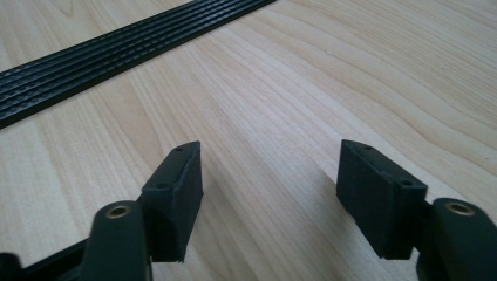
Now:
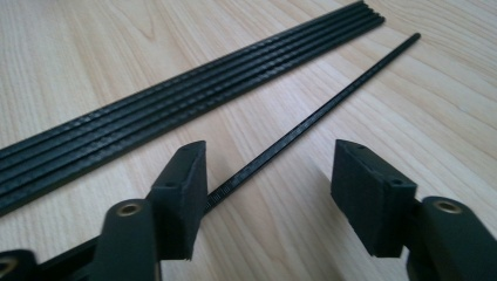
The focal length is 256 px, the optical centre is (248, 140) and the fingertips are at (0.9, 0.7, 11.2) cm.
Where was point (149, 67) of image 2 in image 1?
[65, 37]
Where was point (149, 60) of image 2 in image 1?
[65, 32]
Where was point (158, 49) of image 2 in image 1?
[75, 23]
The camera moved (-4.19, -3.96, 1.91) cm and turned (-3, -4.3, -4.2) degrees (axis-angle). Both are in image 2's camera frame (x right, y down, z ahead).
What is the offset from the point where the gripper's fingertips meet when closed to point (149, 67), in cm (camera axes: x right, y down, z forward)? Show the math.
Match in image 1: (65, 37)
Lens distortion: small
With the camera's turn undone = (65, 37) rotated by (3, 4.3, 4.2) degrees = (97, 14)
Parallax in y = 14 - 67 = -53 px
Pixels from centre = 14 - 140 = -126 px
Depth = (focal length * move down - pixels from centre * move ahead) / parallax = (256 * (-3.96) - (-126) * 1.91) / (-53) = (-1013.76 - (-240.66)) / (-53) = -773.1 / (-53) = 14.6 cm
Right of the camera = (x - centre x) * depth / focal length = (149 - 248) * 14.6 / 256 = -5.6 cm
Down from the camera = (y - centre y) * depth / focal length = (67 - 140) * 14.6 / 256 = -4.2 cm
From the fingertips = (right, down, depth) - fingertips = (-5.6, -4.2, 14.6) - (0.9, 0.7, 11.2) = (-6.5, -4.9, 3.4) cm
Between the fingers? no
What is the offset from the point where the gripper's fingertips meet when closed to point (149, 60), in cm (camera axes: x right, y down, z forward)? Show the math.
Match in image 1: (65, 32)
Lens distortion: small
With the camera's turn undone = (65, 32) rotated by (3, 4.3, 4.2) degrees = (97, 9)
Parallax in x = 97 - 149 = -52 px
Pixels from centre = 97 - 248 = -151 px
Depth = (focal length * move right - pixels from centre * move ahead) / parallax = (256 * (-4.19) - (-151) * 1.91) / (-52) = (-1072.64 - (-288.41)) / (-52) = -784.23 / (-52) = 15.1 cm
Right of the camera = (x - centre x) * depth / focal length = (149 - 248) * 15.1 / 256 = -5.8 cm
Down from the camera = (y - centre y) * depth / focal length = (60 - 140) * 15.1 / 256 = -4.7 cm
From the fingertips = (right, down, depth) - fingertips = (-5.8, -4.7, 15.1) - (0.9, 0.7, 11.2) = (-6.7, -5.4, 3.9) cm
Between the fingers? no
